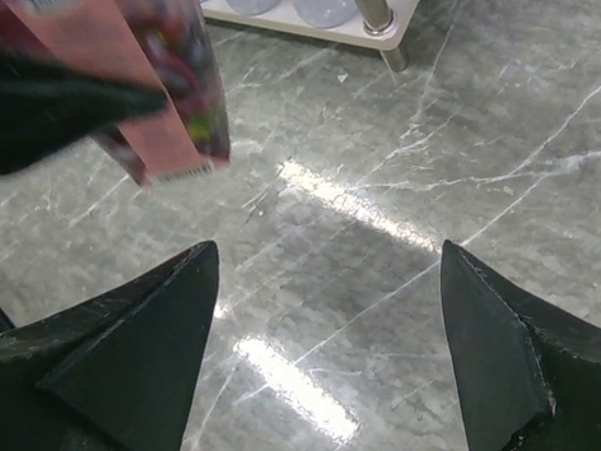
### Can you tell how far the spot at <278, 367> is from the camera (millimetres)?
447

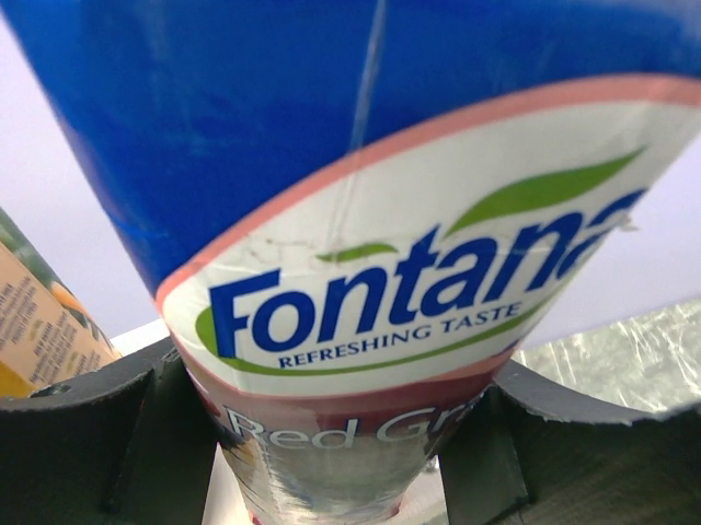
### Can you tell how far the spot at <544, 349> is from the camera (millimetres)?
646

